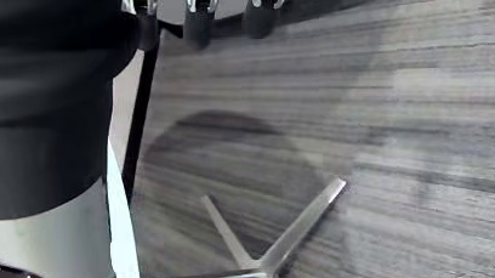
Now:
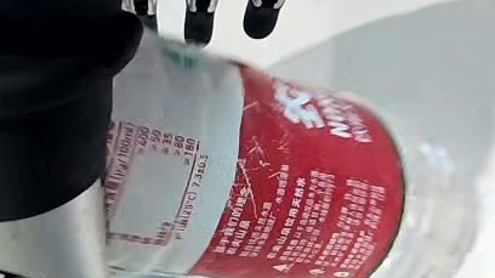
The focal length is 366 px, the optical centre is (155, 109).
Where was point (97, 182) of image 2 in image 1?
on the gripper
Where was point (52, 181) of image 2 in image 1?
on the gripper
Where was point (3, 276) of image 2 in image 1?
on the gripper
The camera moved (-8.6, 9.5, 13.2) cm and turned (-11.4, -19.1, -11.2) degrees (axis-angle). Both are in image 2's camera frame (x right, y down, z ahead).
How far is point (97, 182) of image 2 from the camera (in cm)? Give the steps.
In image 1: it moves with the camera, so can't triangulate
Estimated depth ≈ 6.0 cm
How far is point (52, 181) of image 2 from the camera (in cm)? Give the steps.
In image 1: it moves with the camera, so can't triangulate
Estimated depth ≈ 5.3 cm
